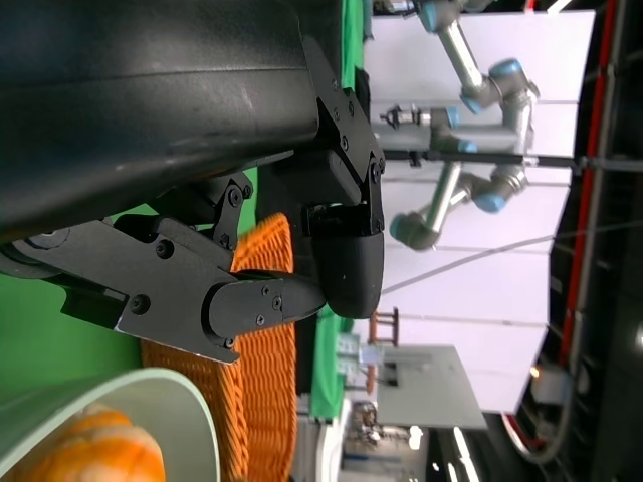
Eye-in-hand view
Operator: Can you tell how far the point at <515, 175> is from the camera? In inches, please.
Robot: 65.4
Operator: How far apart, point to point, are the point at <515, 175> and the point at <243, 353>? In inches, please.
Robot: 61.6
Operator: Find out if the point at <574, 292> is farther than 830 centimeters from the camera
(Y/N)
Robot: N
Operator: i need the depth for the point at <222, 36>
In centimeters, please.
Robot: 7.5
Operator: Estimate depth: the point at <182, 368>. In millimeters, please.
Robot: 291
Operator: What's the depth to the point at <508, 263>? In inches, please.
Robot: 83.8
